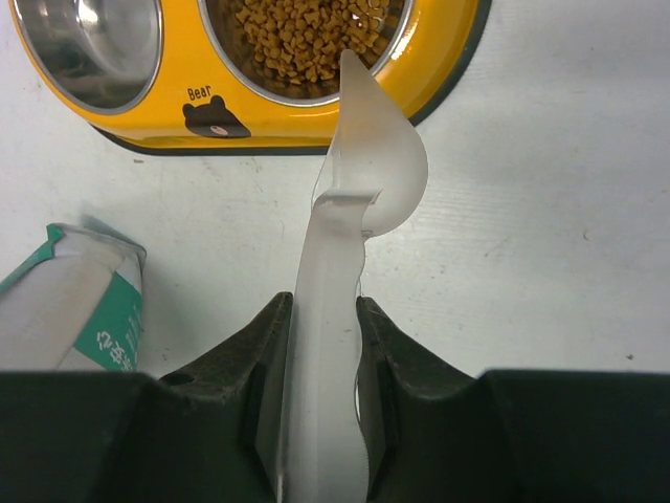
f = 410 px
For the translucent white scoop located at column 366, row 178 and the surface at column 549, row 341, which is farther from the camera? the surface at column 549, row 341
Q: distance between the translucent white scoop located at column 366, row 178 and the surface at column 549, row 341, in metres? 0.246 metres
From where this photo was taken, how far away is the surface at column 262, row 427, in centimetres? 7.6 centimetres
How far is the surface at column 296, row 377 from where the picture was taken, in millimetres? 124 millimetres
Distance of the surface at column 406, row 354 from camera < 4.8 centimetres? nope
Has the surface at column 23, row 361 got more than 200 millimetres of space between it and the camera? yep
